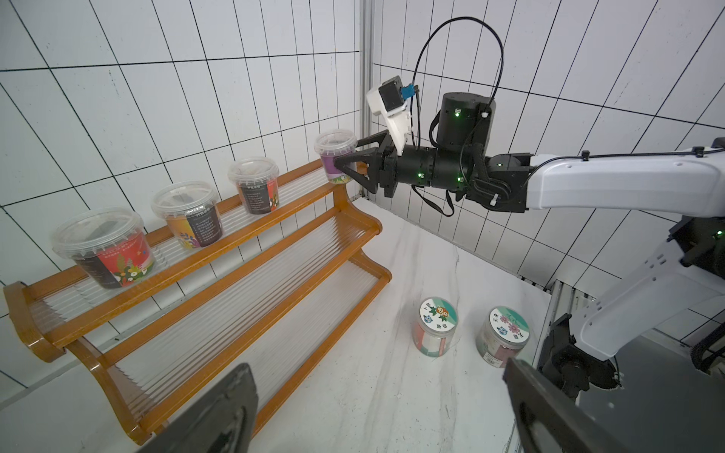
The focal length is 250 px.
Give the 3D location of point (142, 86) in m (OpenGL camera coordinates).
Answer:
(-0.392, 0.222, -0.429)

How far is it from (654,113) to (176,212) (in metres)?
0.808

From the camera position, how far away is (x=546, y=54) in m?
0.545

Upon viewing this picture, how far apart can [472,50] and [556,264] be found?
0.573m

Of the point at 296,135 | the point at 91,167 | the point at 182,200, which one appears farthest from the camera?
the point at 296,135

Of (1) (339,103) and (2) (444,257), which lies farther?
(1) (339,103)

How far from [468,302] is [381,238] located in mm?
304

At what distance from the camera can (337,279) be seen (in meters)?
0.670

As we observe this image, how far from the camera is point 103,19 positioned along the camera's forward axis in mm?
369

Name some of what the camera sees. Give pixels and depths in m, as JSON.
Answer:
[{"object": "orange-print jar", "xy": [438, 326], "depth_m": 0.498}, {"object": "pink-flower jar", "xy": [505, 336], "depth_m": 0.485}]

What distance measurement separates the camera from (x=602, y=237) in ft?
2.015

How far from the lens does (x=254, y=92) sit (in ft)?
1.946

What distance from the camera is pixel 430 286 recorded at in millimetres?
672

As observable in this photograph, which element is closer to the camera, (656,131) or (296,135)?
(656,131)

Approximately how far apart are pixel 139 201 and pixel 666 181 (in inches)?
30.89

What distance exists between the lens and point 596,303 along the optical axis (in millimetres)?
407

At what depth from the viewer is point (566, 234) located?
655mm

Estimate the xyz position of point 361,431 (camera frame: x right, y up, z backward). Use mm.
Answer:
(-23, -324, -431)
